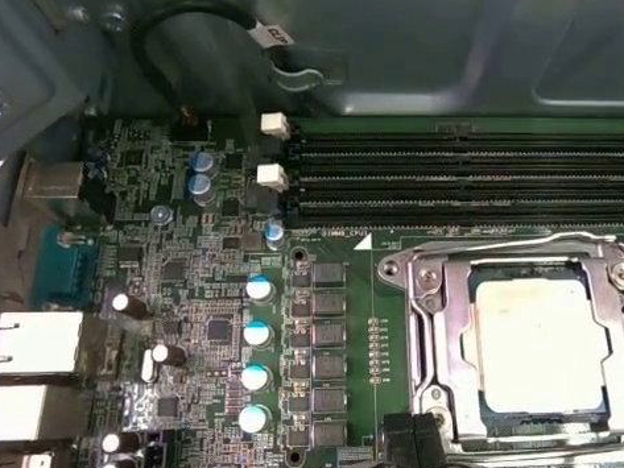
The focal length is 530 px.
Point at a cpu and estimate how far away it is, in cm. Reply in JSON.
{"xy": [538, 346], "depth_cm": 17.1}
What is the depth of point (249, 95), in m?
0.193
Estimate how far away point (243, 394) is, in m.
0.168
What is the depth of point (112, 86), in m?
0.165
